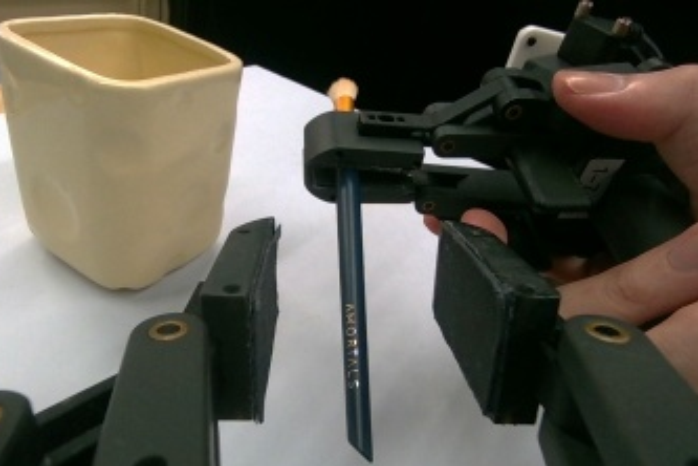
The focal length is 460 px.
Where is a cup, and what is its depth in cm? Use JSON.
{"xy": [118, 87], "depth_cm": 16.5}
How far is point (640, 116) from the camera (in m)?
0.125
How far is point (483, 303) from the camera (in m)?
0.084
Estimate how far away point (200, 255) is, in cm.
26.3
